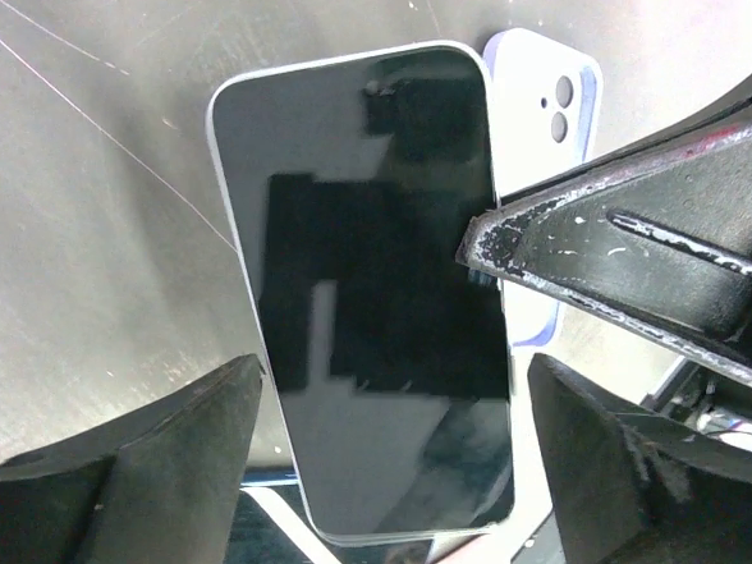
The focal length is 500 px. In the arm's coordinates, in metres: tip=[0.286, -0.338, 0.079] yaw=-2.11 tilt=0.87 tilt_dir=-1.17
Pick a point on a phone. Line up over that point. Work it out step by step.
Phone: pixel (352, 159)
Where the gripper would land: (392, 368)
Gap right in the picture ≈ -0.017 m
Gap up in the picture ≈ 0.059 m
Picture right, in the arm's axes = (cos(yaw), sin(yaw)) = (cos(-2.11), sin(-2.11)) = (-0.513, -0.858)
Picture up, in the arm's axes = (-sin(yaw), cos(yaw)) = (0.858, -0.513)
Move = gap right × picture right + gap up × picture up = -0.017 × (-0.513, -0.858) + 0.059 × (0.858, -0.513) = (0.059, -0.016) m
Target = tip + move = (0.286, -0.338) + (0.059, -0.016) = (0.345, -0.354) m
Length of the move = √(0.059² + (-0.016)²) = 0.061 m
Lined up to begin with (within 0.02 m)? 0.061 ≥ 0.02, so no
